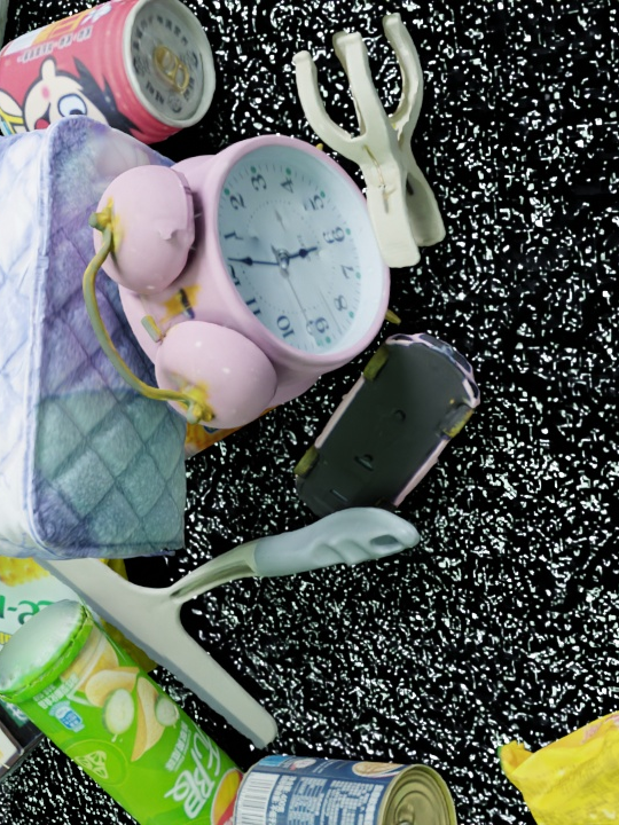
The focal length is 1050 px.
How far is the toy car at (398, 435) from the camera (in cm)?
50.8
